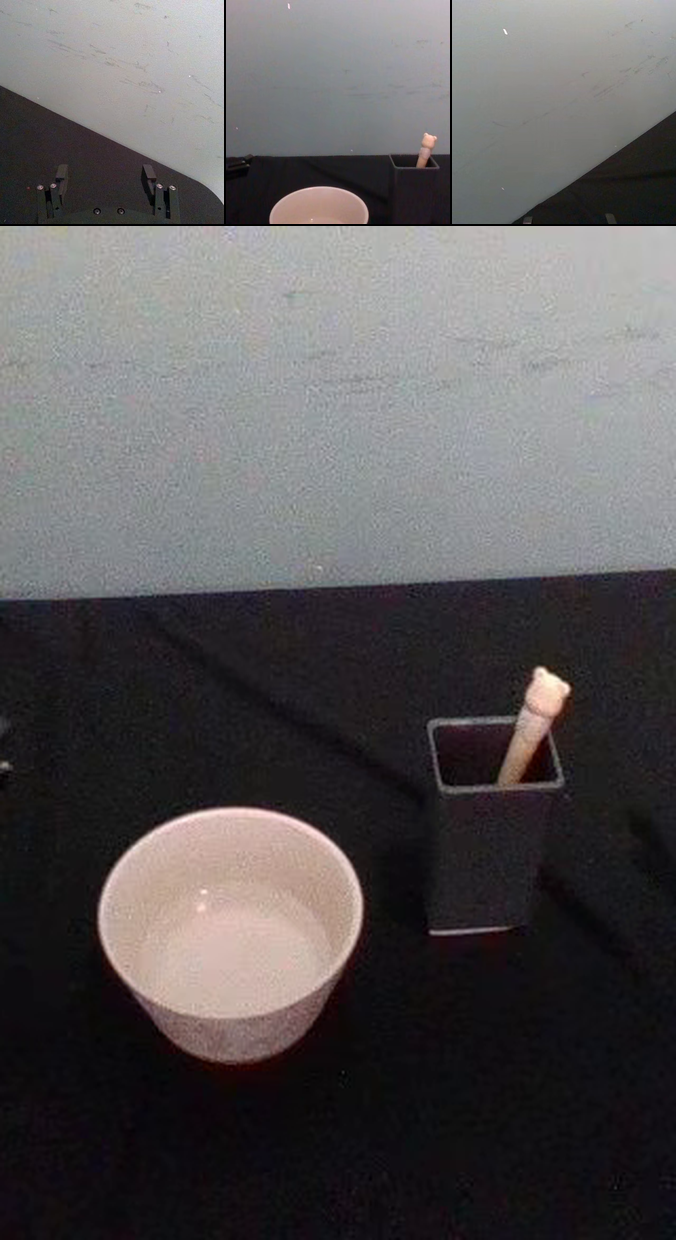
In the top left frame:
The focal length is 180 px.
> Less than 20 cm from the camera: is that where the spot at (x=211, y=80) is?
no
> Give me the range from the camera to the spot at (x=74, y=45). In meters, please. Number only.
0.389
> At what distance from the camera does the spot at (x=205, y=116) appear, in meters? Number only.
0.389
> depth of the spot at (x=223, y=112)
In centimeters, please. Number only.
38.0
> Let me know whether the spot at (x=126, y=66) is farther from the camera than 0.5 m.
no
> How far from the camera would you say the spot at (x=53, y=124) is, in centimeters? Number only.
39.7
